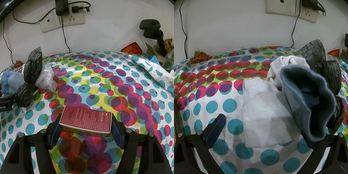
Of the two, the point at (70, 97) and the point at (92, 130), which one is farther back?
the point at (70, 97)
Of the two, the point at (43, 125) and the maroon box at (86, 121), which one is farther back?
the point at (43, 125)
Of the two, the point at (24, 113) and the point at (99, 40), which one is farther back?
the point at (99, 40)
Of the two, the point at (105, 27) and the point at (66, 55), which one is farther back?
the point at (66, 55)
